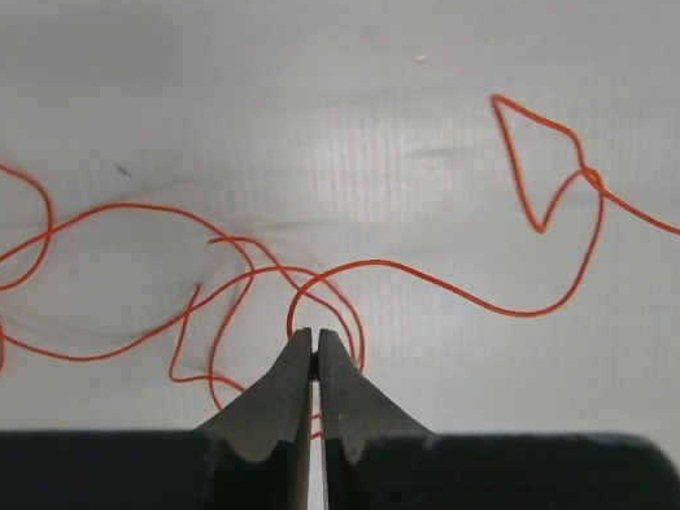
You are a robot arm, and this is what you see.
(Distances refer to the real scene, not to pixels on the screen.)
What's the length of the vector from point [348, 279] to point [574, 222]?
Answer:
0.113 meters
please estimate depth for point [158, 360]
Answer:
0.230 meters
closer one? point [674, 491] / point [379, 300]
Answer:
point [674, 491]
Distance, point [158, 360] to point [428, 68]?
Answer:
0.176 meters
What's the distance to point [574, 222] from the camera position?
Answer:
0.249 meters
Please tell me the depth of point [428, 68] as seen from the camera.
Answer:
0.221 meters
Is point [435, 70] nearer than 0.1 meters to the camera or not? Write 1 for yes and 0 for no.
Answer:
0
